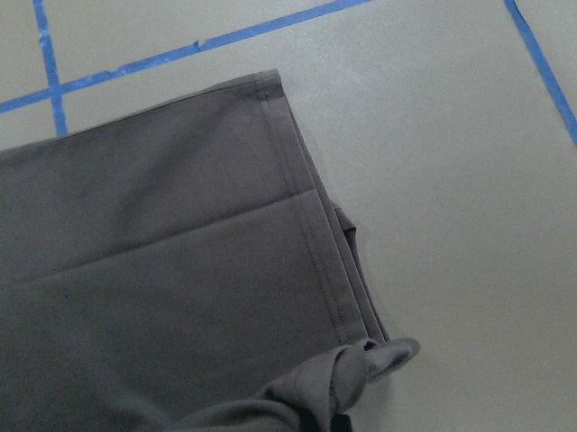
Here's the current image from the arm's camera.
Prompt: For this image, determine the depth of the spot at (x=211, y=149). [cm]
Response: Approx. 33.2 cm

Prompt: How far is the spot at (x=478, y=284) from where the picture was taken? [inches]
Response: Approx. 11.7 in

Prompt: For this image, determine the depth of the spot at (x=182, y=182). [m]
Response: Approx. 0.327 m

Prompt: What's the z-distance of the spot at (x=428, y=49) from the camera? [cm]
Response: Approx. 34.5 cm

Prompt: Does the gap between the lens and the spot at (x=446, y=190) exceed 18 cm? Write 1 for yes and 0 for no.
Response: 1

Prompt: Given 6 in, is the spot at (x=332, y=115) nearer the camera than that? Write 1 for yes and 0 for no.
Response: 0

